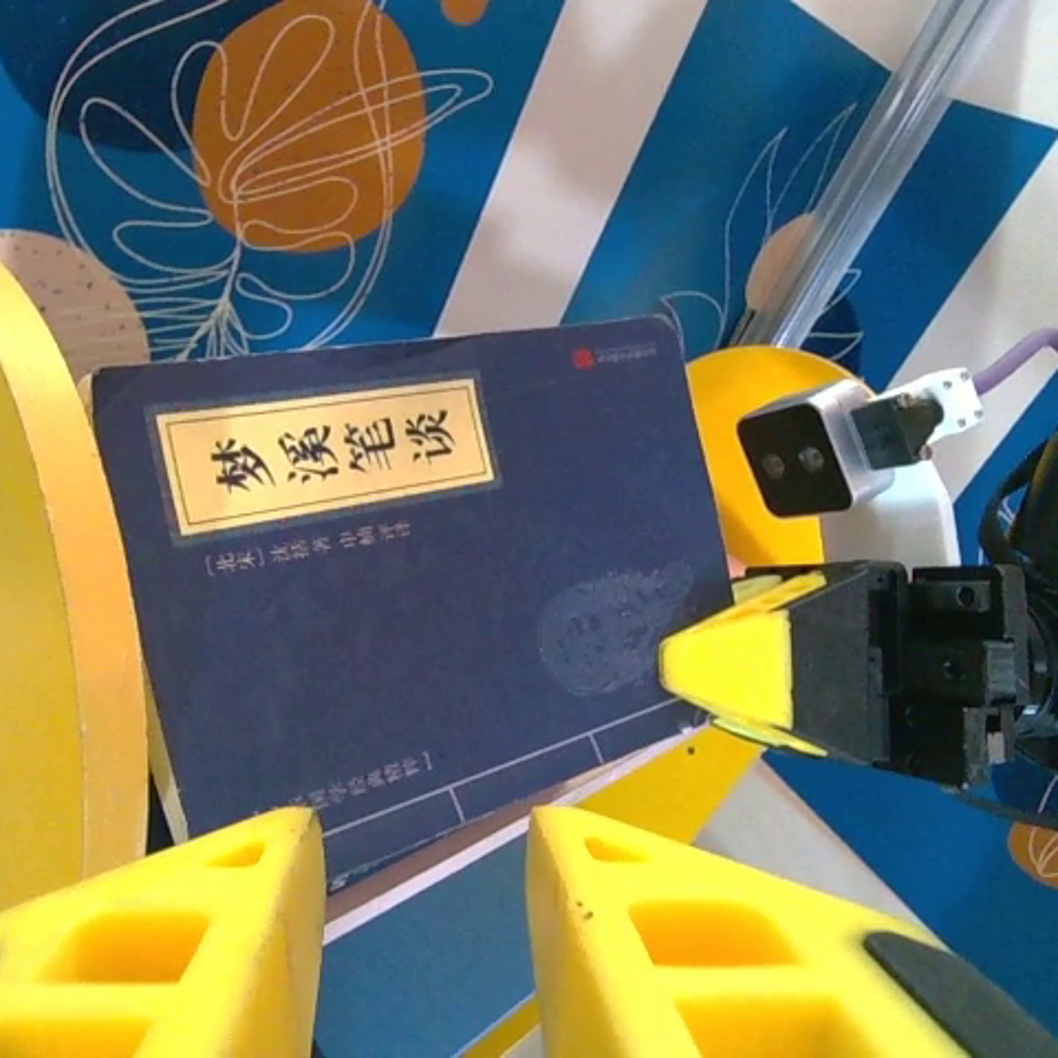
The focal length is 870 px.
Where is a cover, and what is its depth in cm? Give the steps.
Pixel: (411, 596)
Endpoints: (382, 345), (473, 821)
Apparent size = sqrt((473 - 382)^2 + (821 - 345)^2) = 485 px
Physical size ≈ 13.2 cm
Depth = focal length * physical size / apparent size = 870 * 13.2 / 485 = 23.7 cm
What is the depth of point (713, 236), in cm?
78.4
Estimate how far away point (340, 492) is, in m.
0.230
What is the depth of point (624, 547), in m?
0.269
